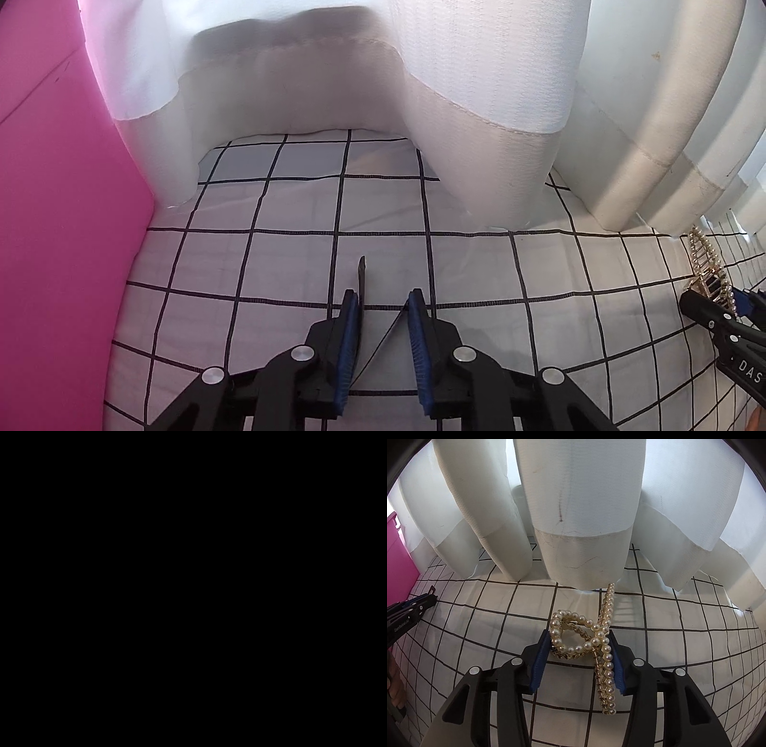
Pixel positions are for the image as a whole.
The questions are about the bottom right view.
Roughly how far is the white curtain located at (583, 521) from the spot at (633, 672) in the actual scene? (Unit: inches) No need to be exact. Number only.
4

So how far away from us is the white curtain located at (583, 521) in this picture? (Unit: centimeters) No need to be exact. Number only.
9

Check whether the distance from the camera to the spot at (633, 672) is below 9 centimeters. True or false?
True.

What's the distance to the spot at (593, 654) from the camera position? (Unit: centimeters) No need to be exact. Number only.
11

